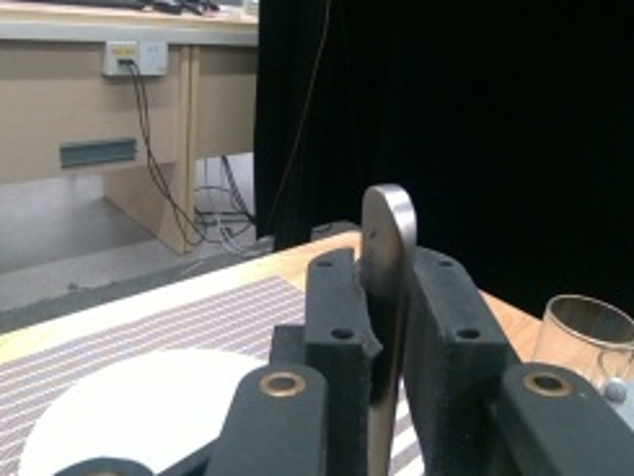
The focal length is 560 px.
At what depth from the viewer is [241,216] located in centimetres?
215.8

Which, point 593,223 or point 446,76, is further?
point 446,76

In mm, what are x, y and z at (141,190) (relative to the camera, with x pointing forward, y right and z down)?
(1928, -599, -162)

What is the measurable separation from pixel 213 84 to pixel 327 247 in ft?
3.763

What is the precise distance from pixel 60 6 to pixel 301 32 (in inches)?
23.70

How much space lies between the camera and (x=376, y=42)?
156.5cm

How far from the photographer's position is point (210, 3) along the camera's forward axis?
186.0cm

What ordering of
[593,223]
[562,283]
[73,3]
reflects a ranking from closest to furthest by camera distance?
1. [593,223]
2. [562,283]
3. [73,3]

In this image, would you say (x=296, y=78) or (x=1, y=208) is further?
(x=1, y=208)

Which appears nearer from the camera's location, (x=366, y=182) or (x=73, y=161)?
(x=73, y=161)

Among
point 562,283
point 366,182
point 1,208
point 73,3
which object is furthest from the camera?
point 1,208

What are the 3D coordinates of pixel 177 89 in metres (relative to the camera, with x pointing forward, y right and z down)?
(1.618, -0.397, -0.421)

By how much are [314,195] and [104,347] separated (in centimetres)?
124.5

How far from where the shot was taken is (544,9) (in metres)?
1.205

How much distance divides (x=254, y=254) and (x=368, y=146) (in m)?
0.532

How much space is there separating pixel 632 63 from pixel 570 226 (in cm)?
35.5

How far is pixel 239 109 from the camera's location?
70.39 inches

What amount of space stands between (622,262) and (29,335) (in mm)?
1146

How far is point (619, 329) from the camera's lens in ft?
1.478

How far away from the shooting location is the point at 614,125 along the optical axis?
1142 millimetres

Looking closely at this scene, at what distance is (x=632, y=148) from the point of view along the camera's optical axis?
1122 mm

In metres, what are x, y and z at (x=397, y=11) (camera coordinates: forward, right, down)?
(1.511, 0.213, -0.599)

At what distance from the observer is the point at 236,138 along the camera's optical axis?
1.831 metres
